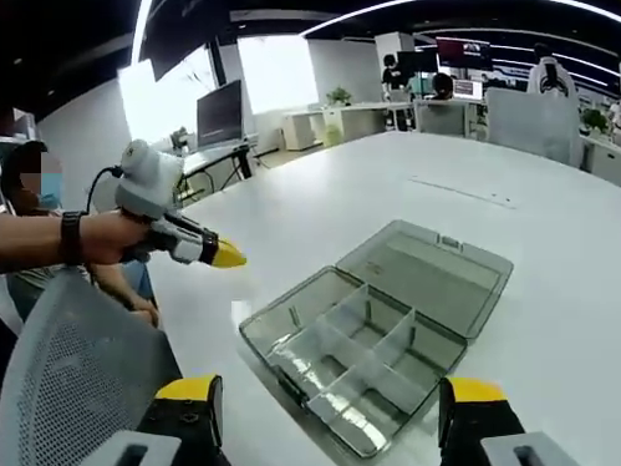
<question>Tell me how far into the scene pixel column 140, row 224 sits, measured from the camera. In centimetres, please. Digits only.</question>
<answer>24.0</answer>
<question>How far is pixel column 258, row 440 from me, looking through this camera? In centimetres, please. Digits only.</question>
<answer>16.1</answer>
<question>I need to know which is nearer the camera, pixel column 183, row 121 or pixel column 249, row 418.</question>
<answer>pixel column 249, row 418</answer>
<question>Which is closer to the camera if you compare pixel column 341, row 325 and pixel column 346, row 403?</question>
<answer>pixel column 346, row 403</answer>
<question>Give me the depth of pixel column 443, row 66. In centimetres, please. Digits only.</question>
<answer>219.9</answer>
